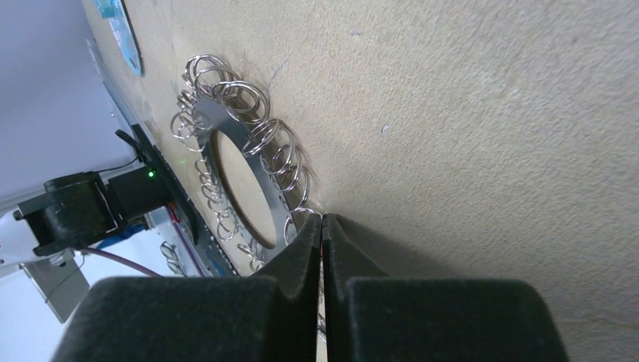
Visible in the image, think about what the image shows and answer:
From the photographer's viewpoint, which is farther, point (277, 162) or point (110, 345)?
point (277, 162)

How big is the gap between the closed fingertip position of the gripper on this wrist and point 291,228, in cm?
3.4

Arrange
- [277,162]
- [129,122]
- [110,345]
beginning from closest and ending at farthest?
[110,345], [277,162], [129,122]

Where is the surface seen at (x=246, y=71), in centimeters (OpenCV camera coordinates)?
(-3.9, -5.6, 15.8)

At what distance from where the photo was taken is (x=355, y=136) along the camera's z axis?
11.5 centimetres

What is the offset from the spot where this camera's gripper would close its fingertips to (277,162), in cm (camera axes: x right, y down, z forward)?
(-2.2, -2.7, 1.3)

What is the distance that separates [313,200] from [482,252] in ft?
0.272

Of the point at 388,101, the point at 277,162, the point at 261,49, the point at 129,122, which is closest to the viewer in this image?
the point at 388,101

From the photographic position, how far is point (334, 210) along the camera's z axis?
14.6 cm

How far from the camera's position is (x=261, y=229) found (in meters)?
0.239

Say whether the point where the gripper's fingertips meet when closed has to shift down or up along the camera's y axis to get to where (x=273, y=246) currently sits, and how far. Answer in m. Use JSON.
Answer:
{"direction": "down", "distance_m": 0.026}

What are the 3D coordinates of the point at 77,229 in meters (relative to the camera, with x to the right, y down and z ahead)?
(-0.291, 0.051, 0.380)

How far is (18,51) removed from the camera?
0.492 metres

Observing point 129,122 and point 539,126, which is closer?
point 539,126

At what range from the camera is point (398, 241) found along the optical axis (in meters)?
0.119

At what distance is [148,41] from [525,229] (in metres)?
0.306

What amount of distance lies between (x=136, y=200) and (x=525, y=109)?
1.531 feet

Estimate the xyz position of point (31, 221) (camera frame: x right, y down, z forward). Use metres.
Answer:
(-0.334, 0.040, 0.367)

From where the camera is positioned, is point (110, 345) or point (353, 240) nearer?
point (110, 345)

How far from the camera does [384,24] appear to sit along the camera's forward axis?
0.087m

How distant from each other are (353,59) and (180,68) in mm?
180

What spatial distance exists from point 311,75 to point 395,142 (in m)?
0.043

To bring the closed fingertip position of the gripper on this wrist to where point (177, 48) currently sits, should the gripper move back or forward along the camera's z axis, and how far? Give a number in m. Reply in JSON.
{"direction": "forward", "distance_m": 0.073}

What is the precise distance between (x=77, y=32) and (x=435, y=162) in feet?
2.147

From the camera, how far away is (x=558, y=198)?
2.77 inches

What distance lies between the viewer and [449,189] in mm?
92

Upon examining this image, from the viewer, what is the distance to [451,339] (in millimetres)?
30
